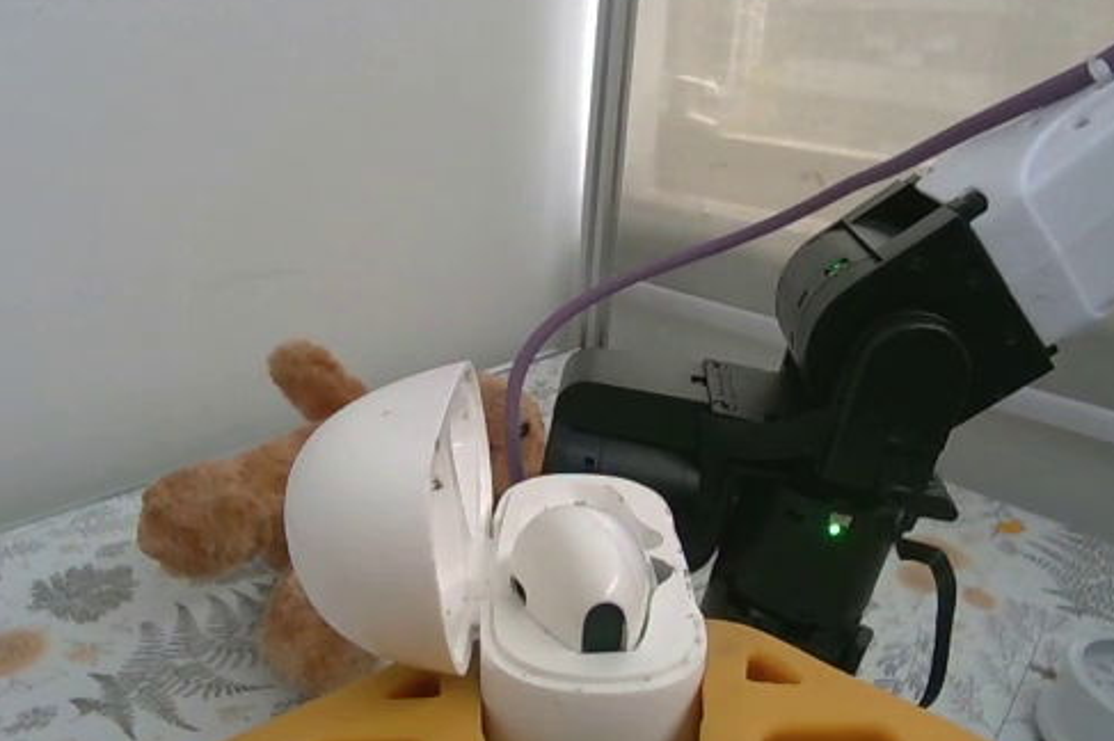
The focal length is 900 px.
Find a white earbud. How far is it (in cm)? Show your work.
Pixel: (584, 579)
Endpoints: (511, 578), (653, 578)
Span in pixels = 653 - 511 = 142 px
Actual span ≈ 1.3 cm
Depth = focal length * actual span / span in pixels = 900 * 1.3 / 142 = 8.2 cm
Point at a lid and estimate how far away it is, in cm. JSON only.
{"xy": [390, 497], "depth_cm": 7.8}
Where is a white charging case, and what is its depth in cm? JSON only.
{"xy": [401, 550], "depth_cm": 7.6}
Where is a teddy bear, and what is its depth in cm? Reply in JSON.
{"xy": [211, 515], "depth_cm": 45.5}
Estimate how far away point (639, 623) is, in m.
0.078
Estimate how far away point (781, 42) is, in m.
0.875
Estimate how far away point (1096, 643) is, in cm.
47.7
